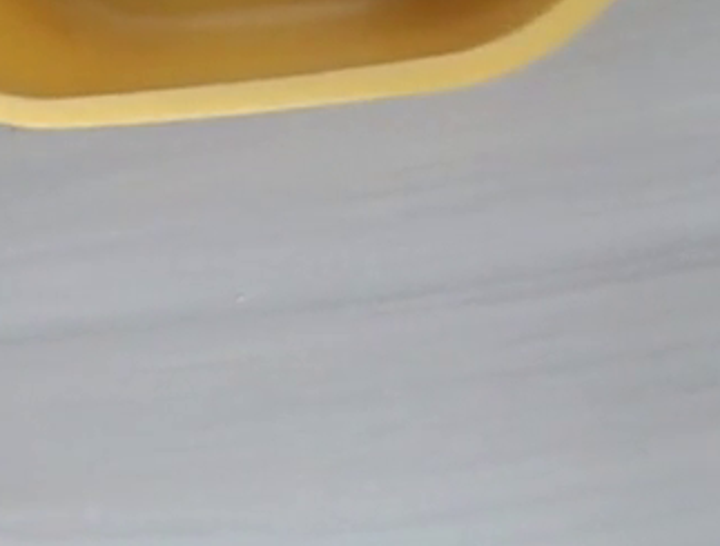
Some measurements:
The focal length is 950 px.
Estimate how far the spot at pixel <585, 308> lies from the spot at pixel <386, 47> in the physical scene.
[A] 4.9 cm
[B] 8.7 cm
=> [B]
Need depth of the spot at pixel <186, 306> from the camera.
[A] 16.1 cm
[B] 24.0 cm
[C] 35.9 cm
=> [B]
How far does the camera sit from the spot at pixel <531, 377>?
[A] 12.6 cm
[B] 23.3 cm
[C] 43.2 cm
=> [B]
How far back from the lens is the spot at pixel <631, 330>?
[A] 22.6 cm
[B] 15.9 cm
[C] 32.1 cm
=> [A]
From the camera, how far is the spot at pixel <266, 74>?
[A] 16.3 cm
[B] 31.4 cm
=> [A]
Work out which of the spot at pixel <386, 47> and the spot at pixel <585, 308> is closer to the camera.
[A] the spot at pixel <386, 47>
[B] the spot at pixel <585, 308>
=> [A]
